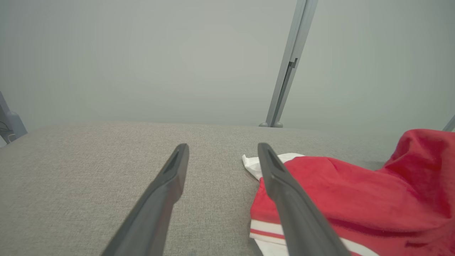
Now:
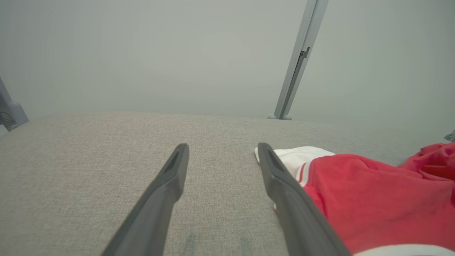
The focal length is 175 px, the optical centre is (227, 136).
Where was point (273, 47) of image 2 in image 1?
[263, 59]
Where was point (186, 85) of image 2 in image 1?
[180, 95]
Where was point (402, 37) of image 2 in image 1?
[384, 47]
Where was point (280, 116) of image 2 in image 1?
[272, 124]
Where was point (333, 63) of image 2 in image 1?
[320, 72]
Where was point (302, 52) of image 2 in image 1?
[290, 62]
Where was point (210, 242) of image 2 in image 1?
[199, 240]
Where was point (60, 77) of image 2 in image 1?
[58, 88]
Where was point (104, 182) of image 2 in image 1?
[104, 189]
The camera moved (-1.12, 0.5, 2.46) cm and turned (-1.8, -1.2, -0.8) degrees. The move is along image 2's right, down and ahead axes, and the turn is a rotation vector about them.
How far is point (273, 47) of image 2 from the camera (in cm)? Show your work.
Match in image 1: (263, 59)
Lens distortion: small
Corrected for the turn = (263, 59) rotated by (1.8, 1.2, 0.8) degrees = (269, 53)
Parallax in y = 53 − 47 = 6 px, too small to triangulate
Depth ≈ 57.8 cm
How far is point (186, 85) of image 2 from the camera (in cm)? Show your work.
Match in image 1: (180, 95)
Lens distortion: small
Corrected for the turn = (180, 95) rotated by (1.8, 1.2, 0.8) degrees = (184, 89)
Parallax in y = 89 − 85 = 4 px, too small to triangulate
Depth ≈ 61.9 cm
